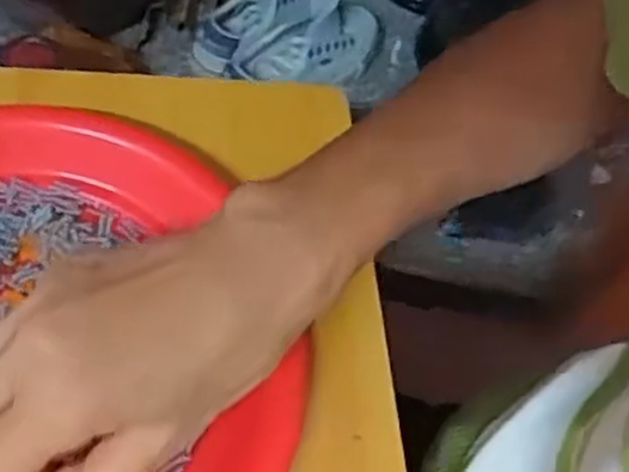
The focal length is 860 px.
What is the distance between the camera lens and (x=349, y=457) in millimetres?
363

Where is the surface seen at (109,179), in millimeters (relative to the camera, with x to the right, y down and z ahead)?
(-95, -26, 391)

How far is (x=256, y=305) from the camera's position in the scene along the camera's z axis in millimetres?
281

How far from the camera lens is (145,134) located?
396mm

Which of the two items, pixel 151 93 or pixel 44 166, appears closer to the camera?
pixel 44 166

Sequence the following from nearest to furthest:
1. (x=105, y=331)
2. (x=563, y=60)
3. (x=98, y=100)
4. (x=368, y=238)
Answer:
1. (x=105, y=331)
2. (x=368, y=238)
3. (x=563, y=60)
4. (x=98, y=100)

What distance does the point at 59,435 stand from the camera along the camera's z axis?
0.855 ft

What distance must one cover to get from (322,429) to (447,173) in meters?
0.115

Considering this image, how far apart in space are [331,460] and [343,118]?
190mm

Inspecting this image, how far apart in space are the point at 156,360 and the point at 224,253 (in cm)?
4.1

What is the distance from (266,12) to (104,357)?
81.9cm

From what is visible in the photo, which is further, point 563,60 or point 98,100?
point 98,100

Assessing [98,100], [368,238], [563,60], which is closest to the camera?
[368,238]

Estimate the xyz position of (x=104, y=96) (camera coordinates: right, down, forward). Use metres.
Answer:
(-0.110, -0.074, 0.439)

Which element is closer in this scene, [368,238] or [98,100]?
[368,238]

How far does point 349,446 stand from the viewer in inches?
14.37

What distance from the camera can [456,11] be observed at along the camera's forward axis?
103.0cm

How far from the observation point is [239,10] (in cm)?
100.0

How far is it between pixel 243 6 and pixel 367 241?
2.481 feet

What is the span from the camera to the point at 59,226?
0.378m

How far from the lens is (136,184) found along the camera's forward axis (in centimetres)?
39.0

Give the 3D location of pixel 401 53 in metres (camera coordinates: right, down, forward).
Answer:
(0.103, -0.224, 1.068)

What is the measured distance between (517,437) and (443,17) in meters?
0.742
